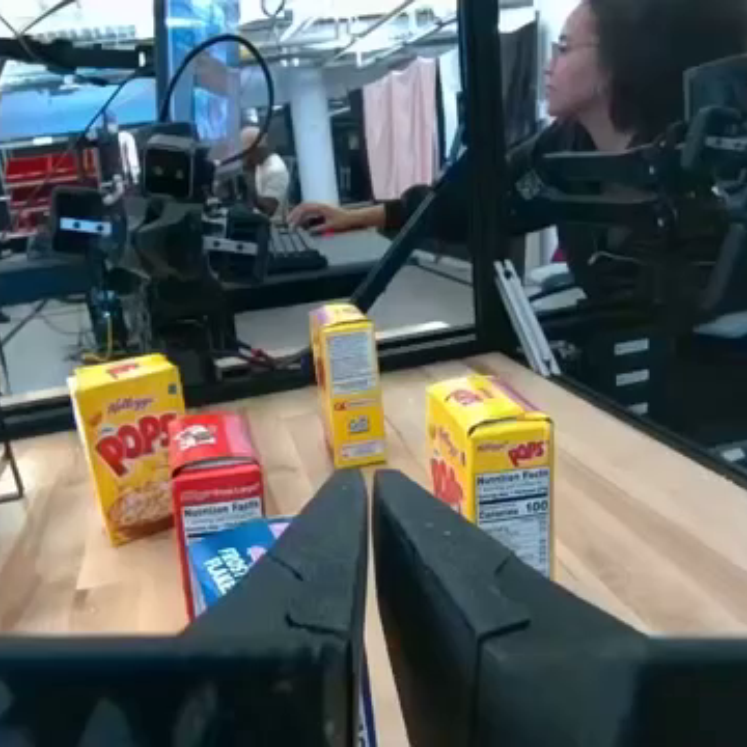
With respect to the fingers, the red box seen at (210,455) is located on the left.
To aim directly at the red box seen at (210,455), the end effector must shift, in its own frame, down.
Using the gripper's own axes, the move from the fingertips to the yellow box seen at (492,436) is 7.2cm to the right, 7.1cm down and 17.8cm forward.
